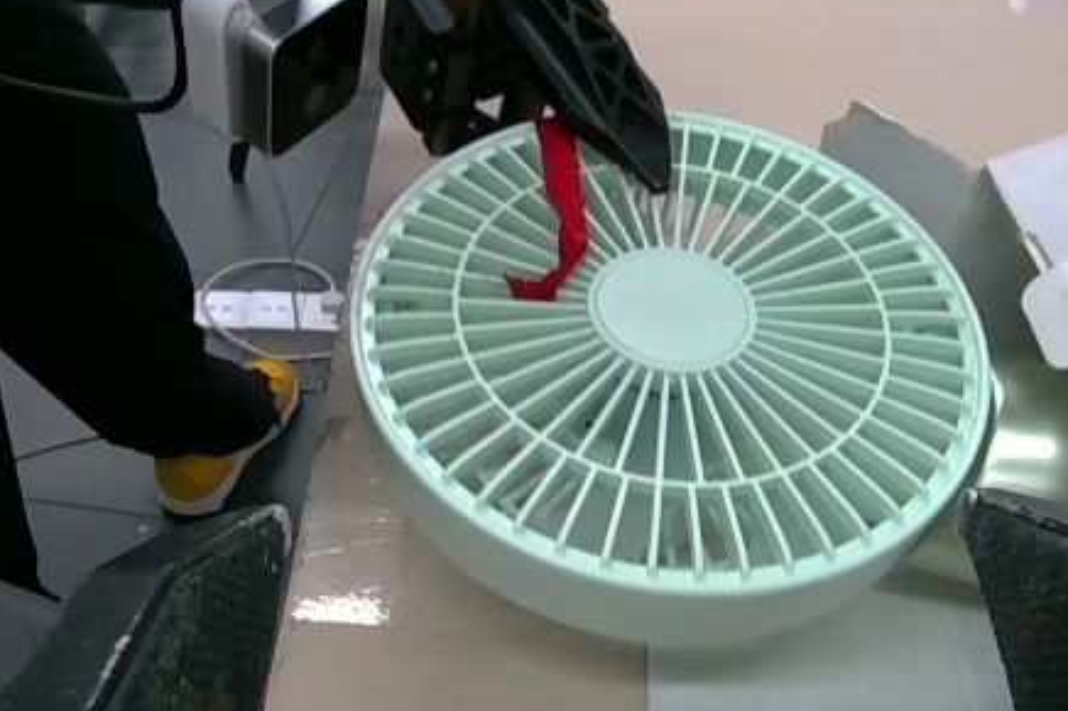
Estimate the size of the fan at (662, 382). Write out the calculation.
Actual size ~ 13.8 cm
Opposite edges: (367, 401), (986, 362)
Size in pixels = sqrt((986 - 367)**2 + (401 - 362)**2) = 620 px
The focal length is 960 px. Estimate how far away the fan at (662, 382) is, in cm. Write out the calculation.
Distance = focal length * actual size / size in pixels = 960 * 13.8 / 620 = 21.4 cm
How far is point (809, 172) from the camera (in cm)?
24.9
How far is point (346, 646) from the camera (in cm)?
24.1
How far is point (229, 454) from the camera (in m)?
0.991
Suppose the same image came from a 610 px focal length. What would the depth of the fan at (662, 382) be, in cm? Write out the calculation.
Distance = focal length * actual size / size in pixels = 610 * 13.8 / 620 = 13.6 cm
